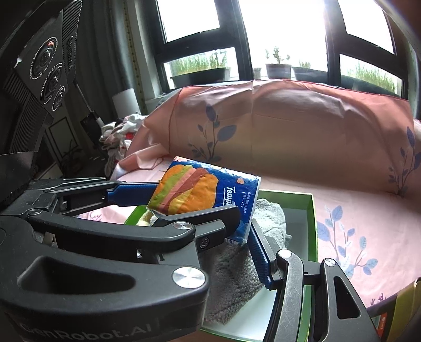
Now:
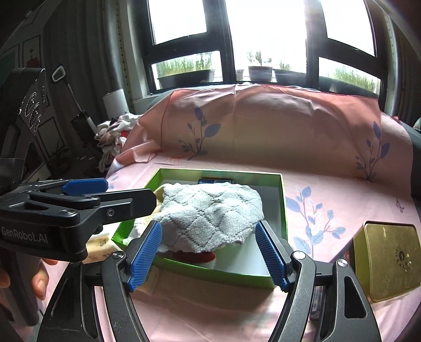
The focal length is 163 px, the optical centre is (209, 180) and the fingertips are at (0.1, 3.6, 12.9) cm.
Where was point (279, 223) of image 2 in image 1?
[305, 255]
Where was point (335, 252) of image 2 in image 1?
[364, 291]
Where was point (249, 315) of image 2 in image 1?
out of view
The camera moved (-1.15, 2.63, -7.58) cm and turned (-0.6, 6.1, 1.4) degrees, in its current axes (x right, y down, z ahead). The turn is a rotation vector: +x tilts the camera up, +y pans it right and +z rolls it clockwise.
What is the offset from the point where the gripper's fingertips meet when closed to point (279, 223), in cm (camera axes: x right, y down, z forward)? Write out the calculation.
Same point in image 1: (305, 255)
Lens distortion: too large to triangulate
Estimated depth ≈ 25.7 cm
Right of the camera ≈ 12.3 cm
Down from the camera ≈ 7.5 cm
Offset = (right, down, depth) - fingertips = (12.3, 7.5, 25.7) - (0.1, 3.6, 12.9) = (12.2, 3.9, 12.8) cm
Between the fingers? no
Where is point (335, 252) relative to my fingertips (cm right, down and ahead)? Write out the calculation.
Same point in image 1: (364, 291)
Lens distortion: too large to triangulate
Estimated depth ≈ 21.0 cm
Right of the camera ≈ 23.3 cm
Down from the camera ≈ 13.3 cm
Offset = (right, down, depth) - fingertips = (23.3, 13.3, 21.0) - (0.1, 3.6, 12.9) = (23.2, 9.7, 8.1) cm
Between the fingers? no
